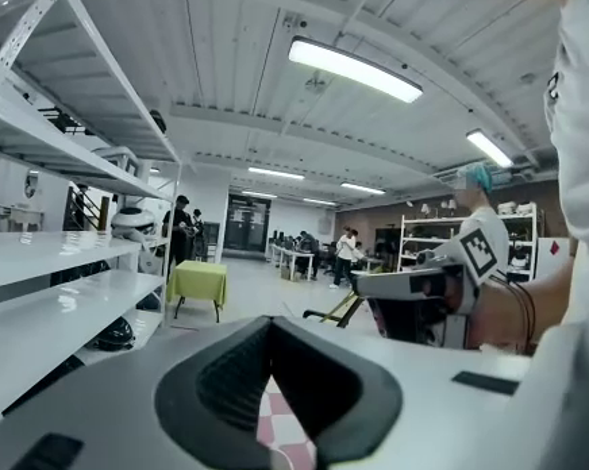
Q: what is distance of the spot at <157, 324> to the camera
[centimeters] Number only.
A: 167.9
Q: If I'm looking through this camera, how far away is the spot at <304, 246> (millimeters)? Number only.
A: 5183
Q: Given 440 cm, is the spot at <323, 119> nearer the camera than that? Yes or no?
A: yes
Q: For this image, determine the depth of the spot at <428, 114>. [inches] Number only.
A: 86.3
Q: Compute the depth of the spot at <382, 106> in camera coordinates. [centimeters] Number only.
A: 222.1
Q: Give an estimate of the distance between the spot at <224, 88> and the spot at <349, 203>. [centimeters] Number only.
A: 423.8
